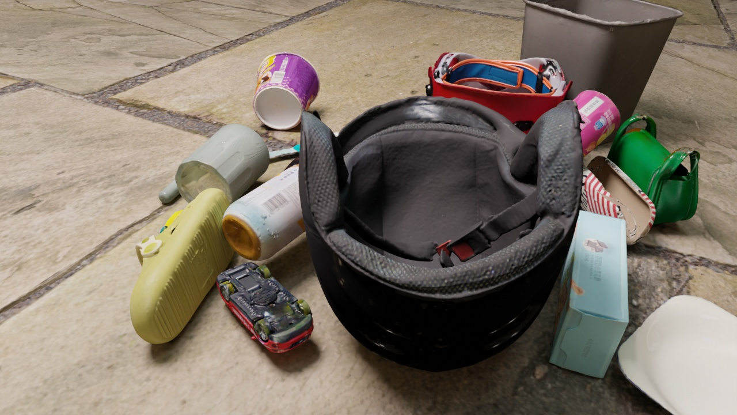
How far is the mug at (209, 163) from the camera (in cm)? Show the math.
Endpoints: (165, 204), (251, 128)
Actual size ≈ 15.1 cm
Size in pixels = √((251 − 165)² + (204 − 128)²) = 115 px
Focal length ≈ 530 px
Depth = focal length × actual size / size in pixels = 530 × 15.1 / 115 = 69.6 cm
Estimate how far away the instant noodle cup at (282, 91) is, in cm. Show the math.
Endpoints: (286, 52), (286, 130)
Actual size ≈ 13.1 cm
Size in pixels = 130 − 52 = 78 px
Depth = focal length × actual size / size in pixels = 530 × 13.1 / 78 = 89.0 cm
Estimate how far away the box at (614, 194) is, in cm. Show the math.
Endpoints: (582, 173), (652, 226)
Actual size ≈ 11.4 cm
Size in pixels = √((652 − 582)² + (226 − 173)²) = 88 px
Depth = focal length × actual size / size in pixels = 530 × 11.4 / 88 = 68.7 cm
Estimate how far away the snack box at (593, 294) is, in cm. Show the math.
Endpoints: (607, 216), (584, 374)
Actual size ≈ 16.1 cm
Size in pixels = √((607 − 584)² + (374 − 216)²) = 160 px
Depth = focal length × actual size / size in pixels = 530 × 16.1 / 160 = 53.3 cm
